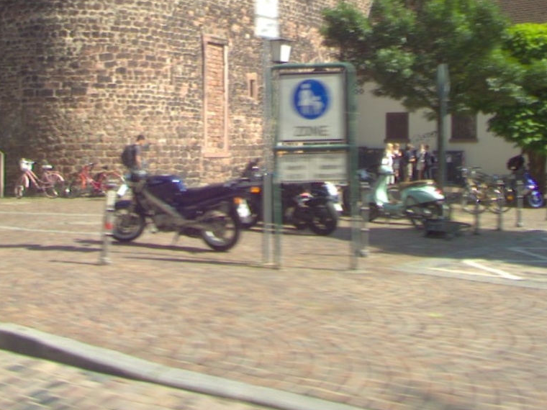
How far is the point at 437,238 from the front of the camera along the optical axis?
1201 cm

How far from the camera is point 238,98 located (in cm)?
2553

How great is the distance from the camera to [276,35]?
8.26 metres

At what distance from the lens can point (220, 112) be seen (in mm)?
24668

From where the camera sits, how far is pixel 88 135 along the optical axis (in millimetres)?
20772

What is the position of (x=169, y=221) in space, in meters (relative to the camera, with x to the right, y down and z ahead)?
(-1.38, 0.21, 9.26)

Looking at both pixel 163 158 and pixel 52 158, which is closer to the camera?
pixel 52 158

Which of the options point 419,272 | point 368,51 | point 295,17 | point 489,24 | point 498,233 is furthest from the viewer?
point 295,17

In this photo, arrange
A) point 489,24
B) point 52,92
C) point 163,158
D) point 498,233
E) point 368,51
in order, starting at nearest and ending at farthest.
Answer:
point 498,233, point 489,24, point 368,51, point 52,92, point 163,158

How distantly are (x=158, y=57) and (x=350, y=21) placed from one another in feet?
27.8

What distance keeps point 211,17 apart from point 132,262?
17542mm

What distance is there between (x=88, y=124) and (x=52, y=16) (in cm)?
334

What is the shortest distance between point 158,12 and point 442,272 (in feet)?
52.8

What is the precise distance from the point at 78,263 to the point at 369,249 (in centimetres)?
414

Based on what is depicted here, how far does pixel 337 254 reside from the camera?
30.9 feet

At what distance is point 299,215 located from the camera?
38.2 feet

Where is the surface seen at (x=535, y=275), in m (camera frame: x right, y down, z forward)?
(2.89, 0.73, 8.35)

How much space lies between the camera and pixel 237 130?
25.6m

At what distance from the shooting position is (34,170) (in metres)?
20.9

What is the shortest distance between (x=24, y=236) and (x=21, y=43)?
1254 centimetres

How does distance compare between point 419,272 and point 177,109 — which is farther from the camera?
point 177,109

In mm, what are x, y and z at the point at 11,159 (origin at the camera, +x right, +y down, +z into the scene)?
(-8137, -1338, 21232)

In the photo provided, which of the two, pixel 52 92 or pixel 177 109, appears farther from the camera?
pixel 177 109
